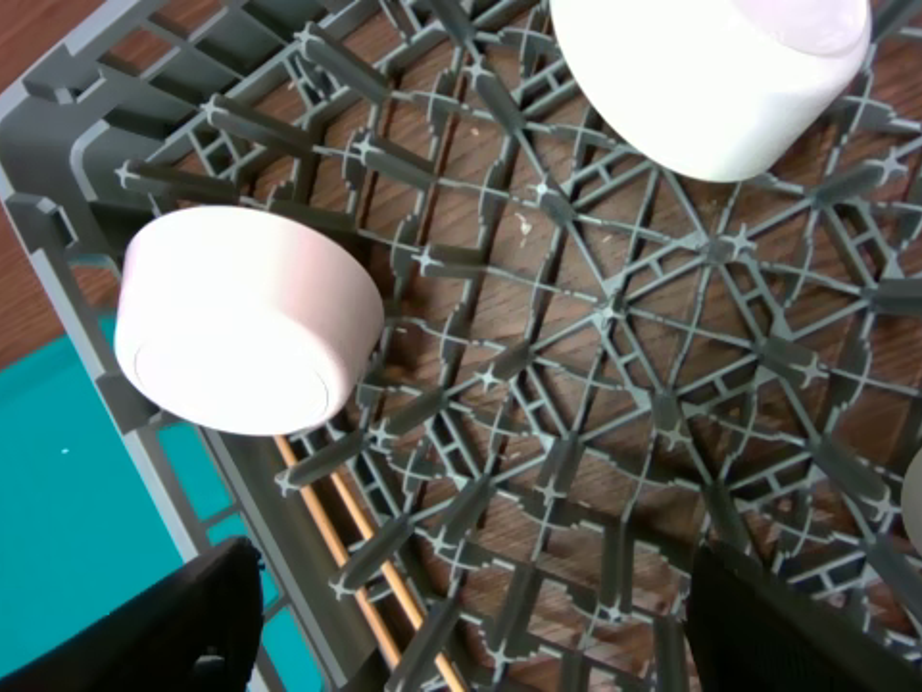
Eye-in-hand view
Prompt: Depth of the grey lattice dish rack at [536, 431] from the viewer, in m?
Response: roughly 0.325 m

Prompt: Fingertips: closer than 0.08 m to the white bowl at [250, 323]? Reply YES or NO.
Response: NO

Prompt: I need to line up with the grey lattice dish rack. How far sideways, in m?
Response: 0.032 m to the right

